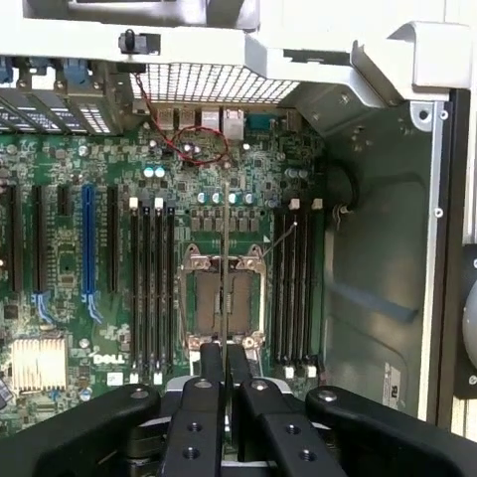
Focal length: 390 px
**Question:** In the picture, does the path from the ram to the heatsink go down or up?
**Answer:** down

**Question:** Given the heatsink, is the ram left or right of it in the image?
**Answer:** right

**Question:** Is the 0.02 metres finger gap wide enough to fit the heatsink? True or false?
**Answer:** false

